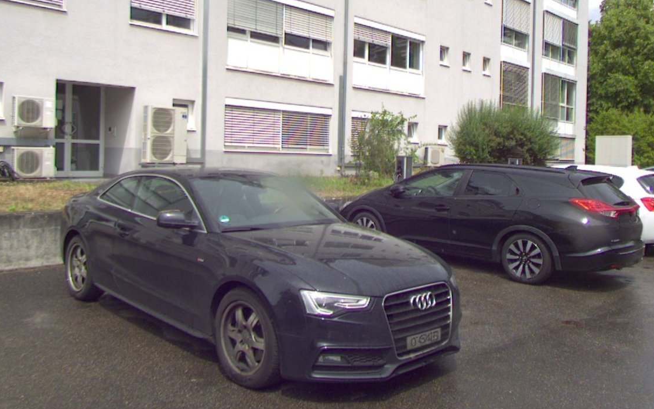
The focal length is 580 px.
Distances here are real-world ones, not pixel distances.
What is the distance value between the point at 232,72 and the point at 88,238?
423 inches

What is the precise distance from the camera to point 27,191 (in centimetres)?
930

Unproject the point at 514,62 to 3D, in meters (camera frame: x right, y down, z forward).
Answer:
(8.84, -6.42, 27.39)

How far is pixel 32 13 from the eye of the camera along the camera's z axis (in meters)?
11.8

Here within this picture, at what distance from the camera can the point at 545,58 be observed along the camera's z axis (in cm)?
2985

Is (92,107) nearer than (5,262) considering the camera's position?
No

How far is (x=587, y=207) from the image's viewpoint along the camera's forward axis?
7.06 metres

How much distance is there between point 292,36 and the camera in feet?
66.4

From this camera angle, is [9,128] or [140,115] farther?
[140,115]

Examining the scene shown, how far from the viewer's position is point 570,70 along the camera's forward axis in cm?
3203

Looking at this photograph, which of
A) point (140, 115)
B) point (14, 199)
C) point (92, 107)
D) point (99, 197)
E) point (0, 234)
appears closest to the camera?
point (99, 197)

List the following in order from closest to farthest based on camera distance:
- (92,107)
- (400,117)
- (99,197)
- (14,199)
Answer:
(99,197), (14,199), (92,107), (400,117)

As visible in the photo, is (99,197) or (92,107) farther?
(92,107)

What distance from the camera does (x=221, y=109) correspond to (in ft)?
50.8

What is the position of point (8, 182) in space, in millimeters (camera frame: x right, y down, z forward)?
(-6103, -403, 10860)

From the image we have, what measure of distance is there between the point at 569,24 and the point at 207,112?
2429cm

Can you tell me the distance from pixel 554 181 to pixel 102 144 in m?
11.5

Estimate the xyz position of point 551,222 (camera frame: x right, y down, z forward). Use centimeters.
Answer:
(273, 20, 728)

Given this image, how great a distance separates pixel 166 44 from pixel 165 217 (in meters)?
10.8

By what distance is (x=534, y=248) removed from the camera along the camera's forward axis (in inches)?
298

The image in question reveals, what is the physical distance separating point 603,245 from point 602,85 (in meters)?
37.7

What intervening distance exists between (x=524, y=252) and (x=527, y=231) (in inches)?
10.3

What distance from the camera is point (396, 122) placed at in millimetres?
17404
